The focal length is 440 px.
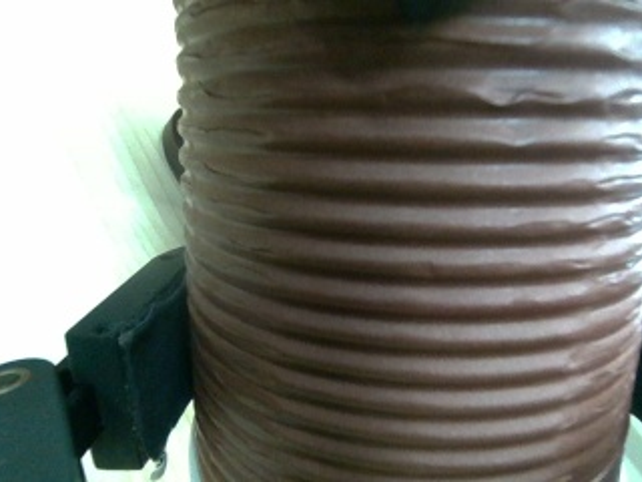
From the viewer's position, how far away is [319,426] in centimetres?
5.4

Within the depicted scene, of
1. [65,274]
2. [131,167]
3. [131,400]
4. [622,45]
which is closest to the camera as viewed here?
[622,45]

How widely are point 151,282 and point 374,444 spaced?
0.153ft

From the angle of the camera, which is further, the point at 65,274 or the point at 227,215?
the point at 65,274

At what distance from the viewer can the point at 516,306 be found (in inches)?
1.89

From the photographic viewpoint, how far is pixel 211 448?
69mm

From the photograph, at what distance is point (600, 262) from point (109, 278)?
0.534 ft

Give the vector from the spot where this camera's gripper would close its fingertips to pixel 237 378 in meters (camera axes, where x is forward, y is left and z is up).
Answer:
(-0.051, 0.030, -0.012)

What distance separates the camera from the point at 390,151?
0.045 metres

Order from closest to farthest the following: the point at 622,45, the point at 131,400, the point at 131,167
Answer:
the point at 622,45
the point at 131,400
the point at 131,167

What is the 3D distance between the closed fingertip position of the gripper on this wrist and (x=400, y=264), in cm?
6.5

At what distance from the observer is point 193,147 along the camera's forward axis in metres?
0.062

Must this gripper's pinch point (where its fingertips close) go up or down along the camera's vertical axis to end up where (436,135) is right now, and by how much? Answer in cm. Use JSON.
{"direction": "up", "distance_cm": 1.7}

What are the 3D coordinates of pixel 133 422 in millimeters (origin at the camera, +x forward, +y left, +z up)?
(66, 27, -26)

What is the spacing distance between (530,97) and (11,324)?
0.150 meters

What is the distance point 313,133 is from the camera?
4.7cm

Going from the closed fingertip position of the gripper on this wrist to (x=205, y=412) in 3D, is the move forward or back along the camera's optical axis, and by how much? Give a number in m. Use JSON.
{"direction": "back", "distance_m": 0.041}

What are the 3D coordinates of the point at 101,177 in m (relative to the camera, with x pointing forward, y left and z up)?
(0.199, 0.095, 0.028)

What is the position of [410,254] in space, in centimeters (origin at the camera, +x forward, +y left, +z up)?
(4.7, -1.0, -0.1)

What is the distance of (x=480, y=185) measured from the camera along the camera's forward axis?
44mm

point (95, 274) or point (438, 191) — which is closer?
point (438, 191)

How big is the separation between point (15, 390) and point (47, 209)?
5.02 inches

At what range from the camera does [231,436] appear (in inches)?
2.52

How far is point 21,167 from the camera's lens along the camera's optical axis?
0.174 metres

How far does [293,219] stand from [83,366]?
39 millimetres

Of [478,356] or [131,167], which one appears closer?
[478,356]
